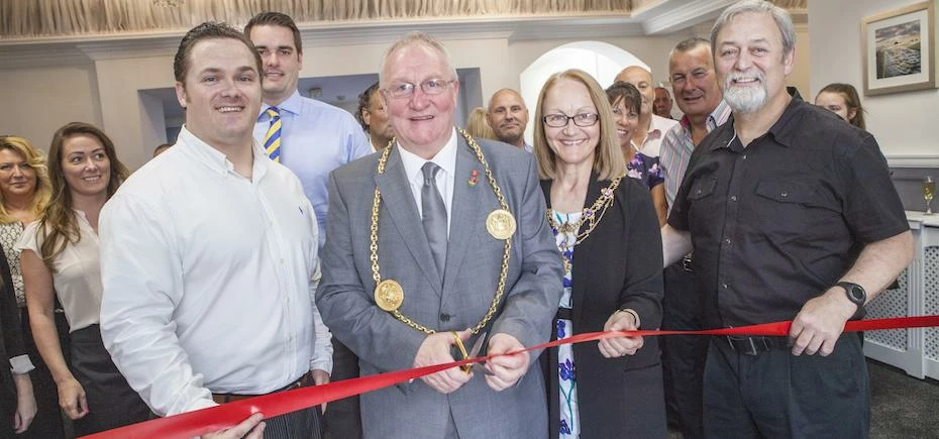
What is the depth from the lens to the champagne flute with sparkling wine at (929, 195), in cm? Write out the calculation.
Edge pixels: (928, 175), (928, 214)
Physical size parallel to the image plane ≈ 27.8 cm
Size in pixels = 214 - 175 = 39 px
Focal length ≈ 630 px
Distance = focal length · physical size / size in pixels = 630 · 27.8 / 39 = 449.1 cm
